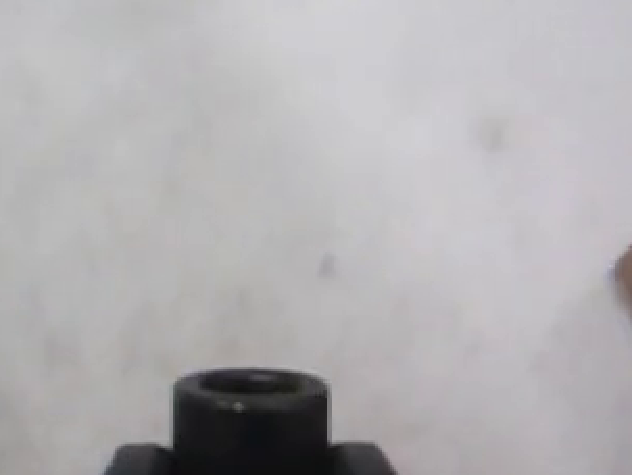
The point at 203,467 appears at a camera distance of 107 mm.
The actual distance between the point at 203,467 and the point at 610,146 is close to 200 mm.
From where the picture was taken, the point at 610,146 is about 278 mm away.
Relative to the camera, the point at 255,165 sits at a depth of 275 mm.
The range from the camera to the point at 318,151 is 276 mm.
